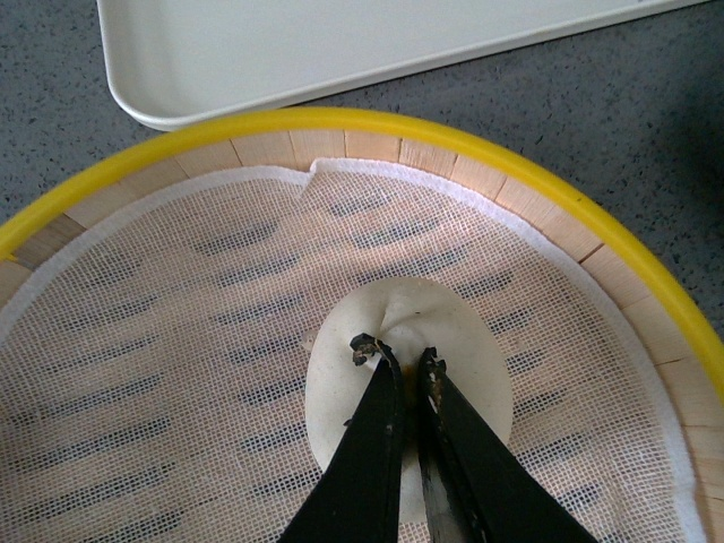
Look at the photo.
depth margin the surface at x=628, y=363 over the surface at x=511, y=464: 65 millimeters
sensor-to-surface at x=278, y=381 distance: 141 millimeters
depth order the surface at x=416, y=368 vs the surface at x=120, y=464 - farther: The surface at x=120, y=464
the surface at x=541, y=511 depth: 59 millimeters
the surface at x=632, y=440 observed depth: 131 millimeters
